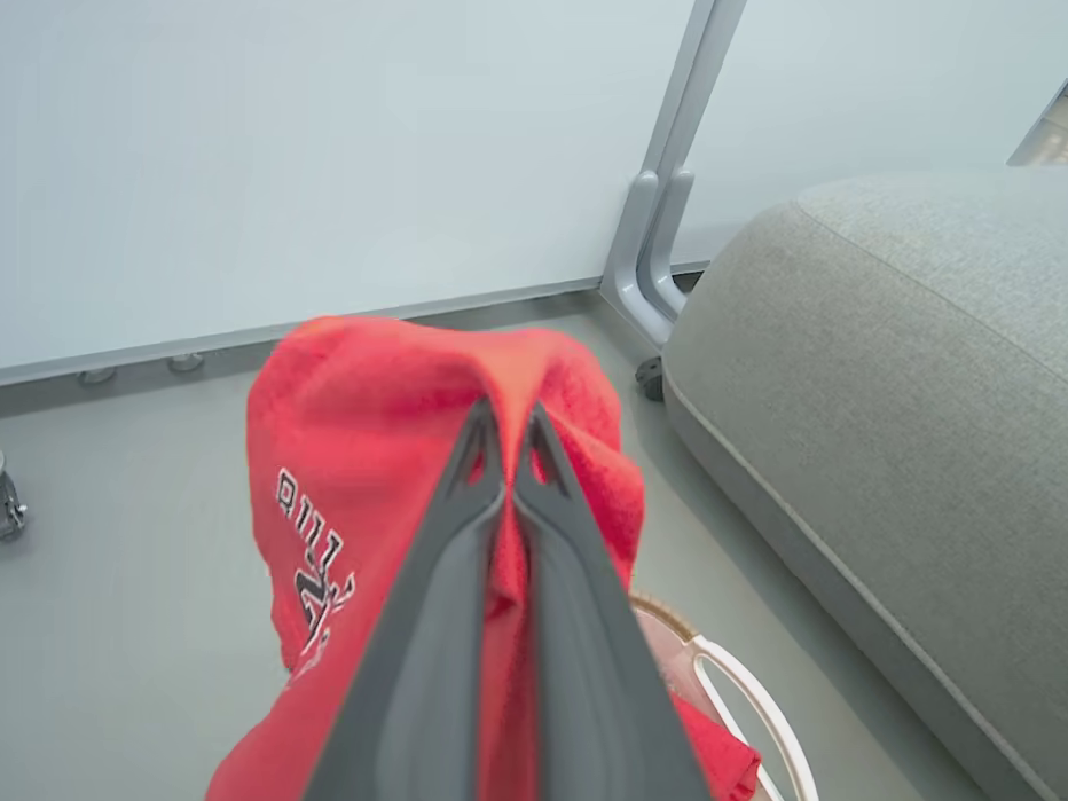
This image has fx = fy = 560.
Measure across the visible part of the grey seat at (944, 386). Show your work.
Real size ≈ 48.4 cm
Endpoints: (944, 175), (944, 743)
Size in the image = 743 - 175 = 568 px
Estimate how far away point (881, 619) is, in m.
0.438
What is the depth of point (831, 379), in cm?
43.9
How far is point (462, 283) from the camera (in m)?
0.699
